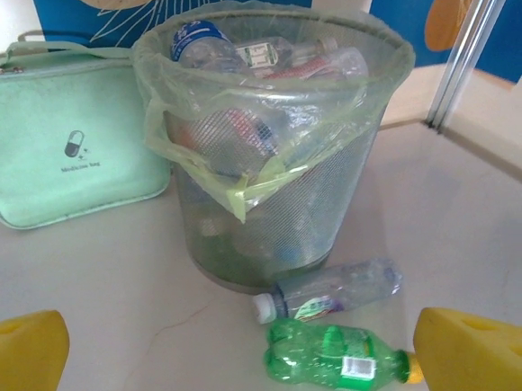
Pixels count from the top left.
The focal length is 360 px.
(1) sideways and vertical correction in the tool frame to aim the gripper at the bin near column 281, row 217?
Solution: right: 4.3 centimetres, then down: 10.0 centimetres
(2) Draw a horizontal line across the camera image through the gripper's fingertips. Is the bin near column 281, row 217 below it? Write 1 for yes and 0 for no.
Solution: 0
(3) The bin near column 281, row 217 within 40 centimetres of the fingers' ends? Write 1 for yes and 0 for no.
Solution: 1
